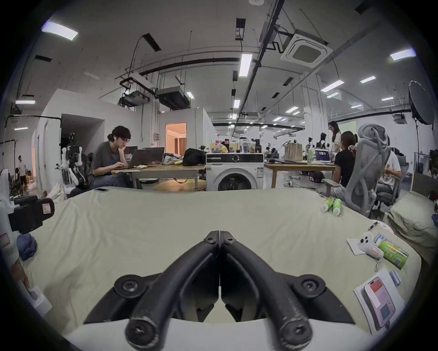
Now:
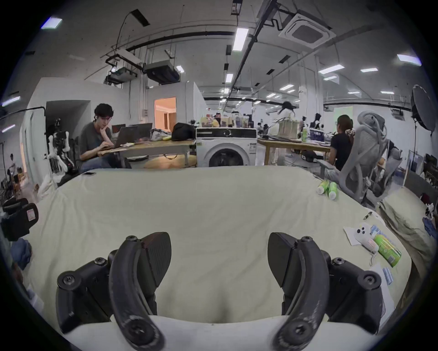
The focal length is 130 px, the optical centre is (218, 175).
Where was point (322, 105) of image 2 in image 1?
[327, 124]
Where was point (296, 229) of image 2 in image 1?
[299, 243]
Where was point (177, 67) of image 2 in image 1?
[187, 93]
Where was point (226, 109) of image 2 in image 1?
[234, 134]
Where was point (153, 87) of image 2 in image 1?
[165, 112]
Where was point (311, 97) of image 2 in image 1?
[316, 117]
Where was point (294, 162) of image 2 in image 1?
[303, 184]
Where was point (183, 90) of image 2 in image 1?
[193, 116]
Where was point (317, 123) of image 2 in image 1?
[322, 142]
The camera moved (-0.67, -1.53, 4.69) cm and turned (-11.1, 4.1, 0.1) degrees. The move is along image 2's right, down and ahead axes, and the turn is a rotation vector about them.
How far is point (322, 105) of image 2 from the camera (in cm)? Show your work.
Same point in image 1: (327, 124)
Lens distortion: too large to triangulate
Depth ≈ 432.6 cm
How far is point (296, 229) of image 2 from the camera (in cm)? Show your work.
Same point in image 1: (299, 243)
Lens distortion: too large to triangulate
Depth ≈ 33.2 cm
